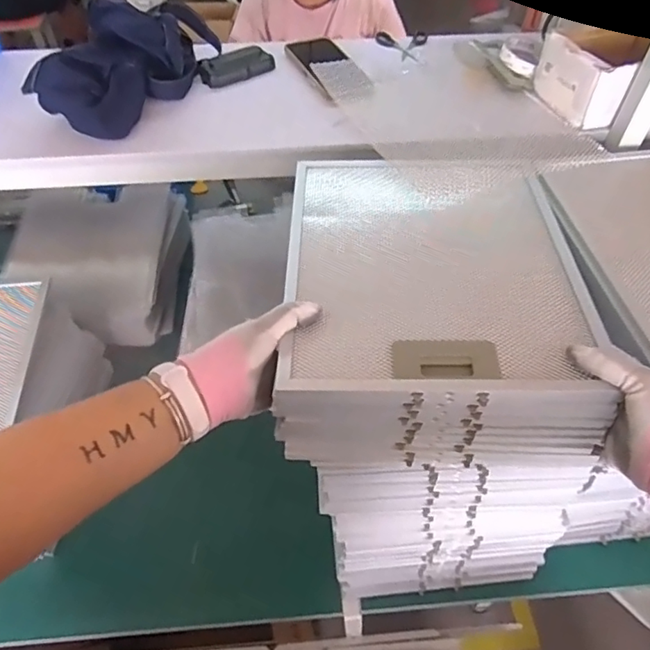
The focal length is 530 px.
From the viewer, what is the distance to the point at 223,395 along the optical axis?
43.9 centimetres

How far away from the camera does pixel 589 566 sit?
2.608 ft

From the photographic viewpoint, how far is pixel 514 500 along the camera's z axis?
603 millimetres

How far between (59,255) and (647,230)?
99.9 centimetres

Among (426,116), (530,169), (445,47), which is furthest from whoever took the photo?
(445,47)

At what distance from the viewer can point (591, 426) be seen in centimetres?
45.3

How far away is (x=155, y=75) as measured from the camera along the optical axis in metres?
0.717

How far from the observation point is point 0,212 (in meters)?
1.245

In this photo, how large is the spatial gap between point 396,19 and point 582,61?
38.41 inches

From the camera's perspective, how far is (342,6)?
55.41 inches

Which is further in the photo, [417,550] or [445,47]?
[445,47]

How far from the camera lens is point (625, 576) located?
76.9 centimetres

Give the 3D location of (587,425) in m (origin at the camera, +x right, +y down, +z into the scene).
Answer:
(0.222, 0.085, 0.453)

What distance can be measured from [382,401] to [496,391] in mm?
91

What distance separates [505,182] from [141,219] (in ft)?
2.367

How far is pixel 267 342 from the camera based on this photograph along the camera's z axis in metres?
0.450

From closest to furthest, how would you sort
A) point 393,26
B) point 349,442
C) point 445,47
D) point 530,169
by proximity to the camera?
point 349,442 → point 530,169 → point 445,47 → point 393,26

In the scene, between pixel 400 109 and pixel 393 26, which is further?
pixel 393 26

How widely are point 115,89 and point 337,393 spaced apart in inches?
19.73

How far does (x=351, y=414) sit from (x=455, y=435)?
94 millimetres

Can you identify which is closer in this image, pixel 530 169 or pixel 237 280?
pixel 530 169

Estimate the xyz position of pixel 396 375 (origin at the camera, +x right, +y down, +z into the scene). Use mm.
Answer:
(59, 42, 442)

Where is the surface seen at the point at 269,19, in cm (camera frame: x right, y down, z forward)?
(-14.8, -82.1, 143.6)
